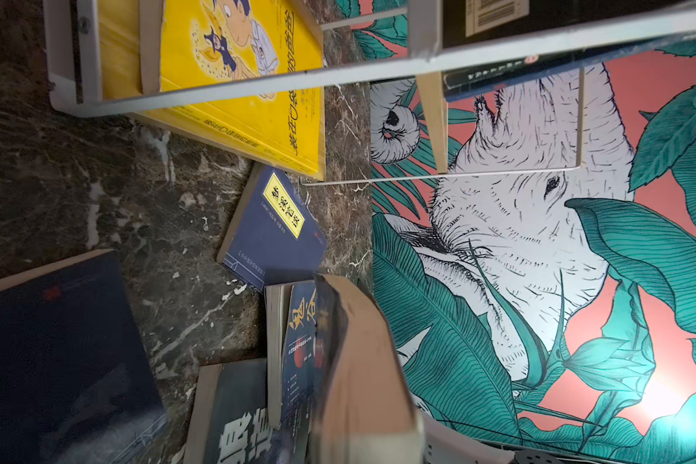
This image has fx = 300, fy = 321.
If the robot clears objects from left to right in the image, which does it pick first, the yellow book at (x=197, y=42) or the navy book at (x=60, y=409)?
1) the navy book
2) the yellow book
1
From the camera's perspective, if the gripper moves sideways to knock the navy book at (x=60, y=409) aside, is the gripper side farthest from the navy book at (x=60, y=409) its right or left?
1) left
2) right
2
Which side of the frame, left or right, is free of the yellow book at (x=197, y=42)?
1) right
2) left
1
